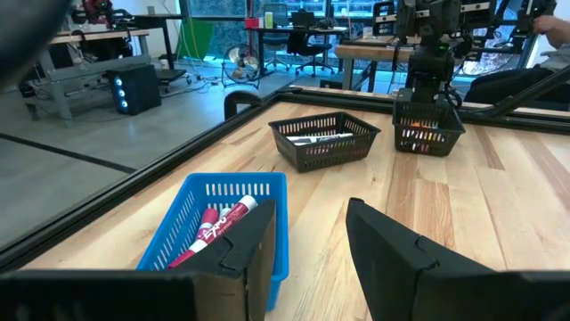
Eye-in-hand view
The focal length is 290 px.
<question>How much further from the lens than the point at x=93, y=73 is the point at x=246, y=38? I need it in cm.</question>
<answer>Approximately 165 centimeters.</answer>
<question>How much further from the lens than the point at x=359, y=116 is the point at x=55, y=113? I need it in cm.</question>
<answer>Approximately 269 centimeters.</answer>
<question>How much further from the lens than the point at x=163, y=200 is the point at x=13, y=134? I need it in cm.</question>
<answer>Approximately 246 centimeters.</answer>
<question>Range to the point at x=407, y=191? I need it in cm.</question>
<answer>The camera is 40 centimeters from the point at x=407, y=191.</answer>
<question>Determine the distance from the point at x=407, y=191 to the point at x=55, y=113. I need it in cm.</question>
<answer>Best guess: 420 centimeters.</answer>
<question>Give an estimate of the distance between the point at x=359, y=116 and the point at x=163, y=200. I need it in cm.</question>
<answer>I'd say 48 centimeters.</answer>
